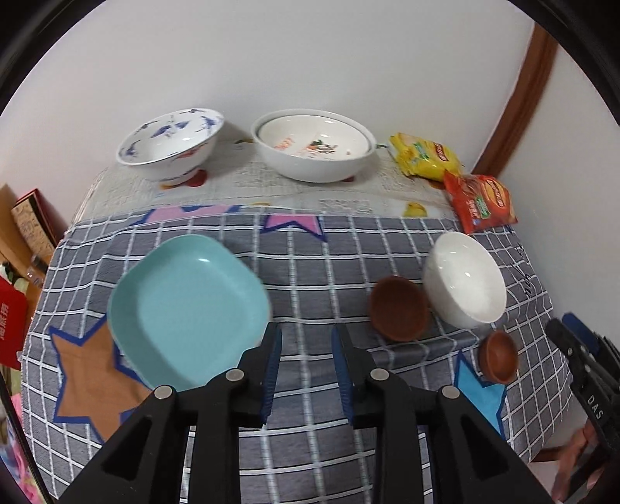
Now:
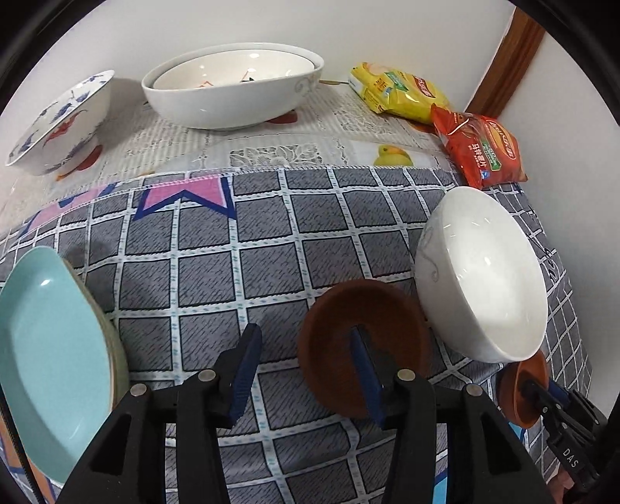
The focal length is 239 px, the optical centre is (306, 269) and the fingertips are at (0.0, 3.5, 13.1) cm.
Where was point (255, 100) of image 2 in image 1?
[333, 168]
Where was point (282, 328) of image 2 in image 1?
[354, 301]
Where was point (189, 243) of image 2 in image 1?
[299, 252]
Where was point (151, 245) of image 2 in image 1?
[275, 250]
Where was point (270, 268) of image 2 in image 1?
[346, 270]
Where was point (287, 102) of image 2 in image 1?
[352, 171]
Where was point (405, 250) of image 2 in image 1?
[418, 268]
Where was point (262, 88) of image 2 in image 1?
[339, 163]
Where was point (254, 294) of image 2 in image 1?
[339, 282]
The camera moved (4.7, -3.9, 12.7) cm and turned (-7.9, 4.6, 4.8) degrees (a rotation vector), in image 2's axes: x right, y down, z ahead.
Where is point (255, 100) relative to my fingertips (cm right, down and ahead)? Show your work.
In image 1: (333, 168)
Lens distortion: too large to triangulate
Depth: about 15.6 cm
Right of the camera: about -4.1 cm
Down from the camera: about -13.9 cm
Offset = (right, down, depth) - fingertips = (-4.1, -13.9, 15.6) - (0.0, 3.5, 13.1) = (-4.1, -17.4, 2.5) cm
Between the fingers? no
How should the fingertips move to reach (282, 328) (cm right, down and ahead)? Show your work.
In image 1: (354, 301)
Lens distortion: small
With the camera's turn undone = (354, 301) rotated by (7.9, -4.6, -4.8) degrees = (335, 264)
Disparity in y = 264 - 328 = -64 px
Pixels from centre = 264 - 269 = -5 px
Depth = (focal length * move down - pixels from centre * move ahead) / disparity = (239 * (-3.9) - (-5) * 12.7) / (-64) = (-932.1 - (-63.5)) / (-64) = -868.6 / (-64) = 13.6 cm
Right of the camera = (x - centre x) * depth / focal length = (282 - 306) * 13.6 / 239 = -1.4 cm
Down from the camera = (y - centre y) * depth / focal length = (328 - 269) * 13.6 / 239 = 3.4 cm
Offset = (right, down, depth) - fingertips = (-1.4, 3.4, 13.6) - (0.0, 3.5, 13.1) = (-1.4, -0.1, 0.5) cm
Between the fingers? maybe
